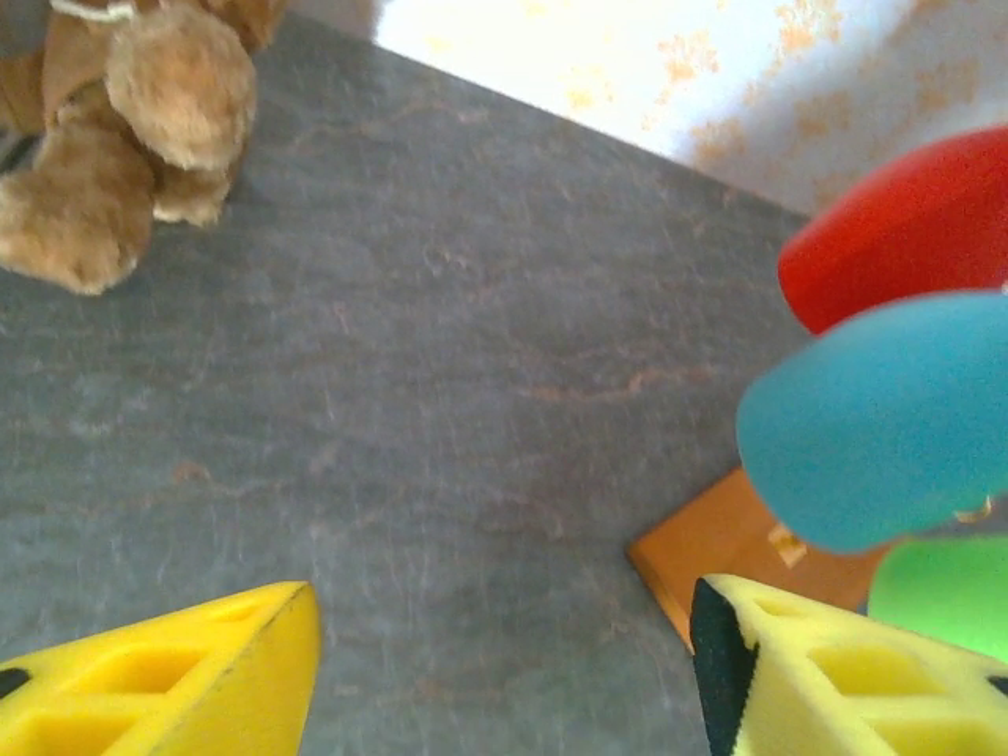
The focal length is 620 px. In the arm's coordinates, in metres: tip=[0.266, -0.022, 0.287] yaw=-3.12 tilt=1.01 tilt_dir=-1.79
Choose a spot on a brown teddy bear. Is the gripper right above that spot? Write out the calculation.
Brown teddy bear: pixel (137, 90)
Spot straight below the gripper: (322, 693)
Gap right in the image ≈ -0.127 m
Gap up in the image ≈ 0.231 m
Image right, in the arm's axes = (cos(yaw), sin(yaw)) = (cos(-3.12), sin(-3.12)) = (-1.000, -0.022)
Image up, in the arm's axes = (-sin(yaw), cos(yaw)) = (0.022, -1.000)
Move = gap right · image right + gap up · image up = -0.127 · (-1.000, -0.022) + 0.231 · (0.022, -1.000) = (0.132, -0.228) m
Target = tip + move = (0.266, -0.022) + (0.132, -0.228) = (0.398, -0.250) m
Length of the move = √(0.132² + (-0.228)²) = 0.263 m
Lined up (within 0.02 m)? 0.263 ≥ 0.02, so no
